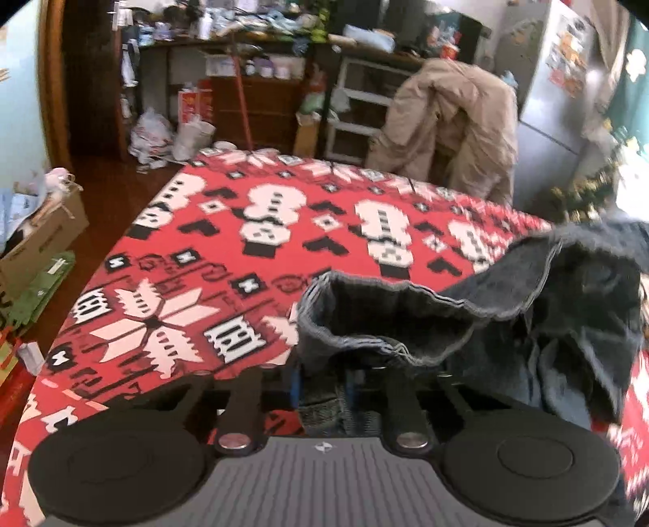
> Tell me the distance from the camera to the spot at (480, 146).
That's 82.3 centimeters.
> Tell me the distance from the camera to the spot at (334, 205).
That's 36.5 centimeters.
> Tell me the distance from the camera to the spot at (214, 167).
That's 39.4 centimeters.
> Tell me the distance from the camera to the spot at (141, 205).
That's 117.7 centimeters.
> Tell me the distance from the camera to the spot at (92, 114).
That's 135.1 centimeters.
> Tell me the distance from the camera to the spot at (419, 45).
That's 131.7 centimeters.
